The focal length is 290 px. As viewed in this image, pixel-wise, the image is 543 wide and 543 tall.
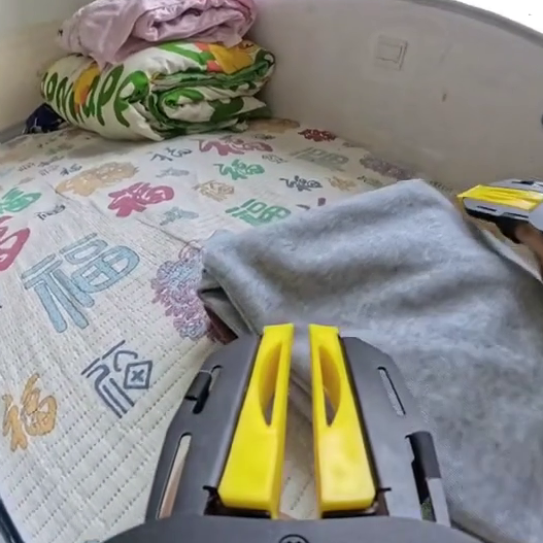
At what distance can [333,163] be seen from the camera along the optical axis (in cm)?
76.2

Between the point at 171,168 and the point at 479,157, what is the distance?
2.668 ft

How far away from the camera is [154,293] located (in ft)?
1.04

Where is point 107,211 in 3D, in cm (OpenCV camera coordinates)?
(-28.2, -11.1, 46.0)

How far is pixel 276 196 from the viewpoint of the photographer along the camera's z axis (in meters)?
0.55

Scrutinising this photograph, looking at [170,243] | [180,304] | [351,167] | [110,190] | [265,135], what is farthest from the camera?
[265,135]

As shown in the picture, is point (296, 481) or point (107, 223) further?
point (107, 223)

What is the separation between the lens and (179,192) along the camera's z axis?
1.737 feet

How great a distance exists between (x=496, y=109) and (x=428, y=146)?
23.9 cm

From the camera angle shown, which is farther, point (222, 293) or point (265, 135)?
point (265, 135)

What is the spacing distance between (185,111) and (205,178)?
393 mm

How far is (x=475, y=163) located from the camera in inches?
27.07

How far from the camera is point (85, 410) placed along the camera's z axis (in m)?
0.20

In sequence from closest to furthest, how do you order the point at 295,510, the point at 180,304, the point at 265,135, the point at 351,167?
1. the point at 295,510
2. the point at 180,304
3. the point at 351,167
4. the point at 265,135

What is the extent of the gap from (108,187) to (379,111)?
2.607 ft

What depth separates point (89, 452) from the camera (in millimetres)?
175

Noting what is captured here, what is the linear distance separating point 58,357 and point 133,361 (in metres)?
0.09

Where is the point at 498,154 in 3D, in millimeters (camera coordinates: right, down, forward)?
(612, -359, 626)

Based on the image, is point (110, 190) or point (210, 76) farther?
point (210, 76)

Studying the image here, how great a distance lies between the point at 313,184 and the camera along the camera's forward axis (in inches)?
24.59

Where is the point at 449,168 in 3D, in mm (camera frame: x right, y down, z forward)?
(522, -331, 750)

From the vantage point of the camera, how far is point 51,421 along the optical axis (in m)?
0.19

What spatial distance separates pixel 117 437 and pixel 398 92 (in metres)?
1.02
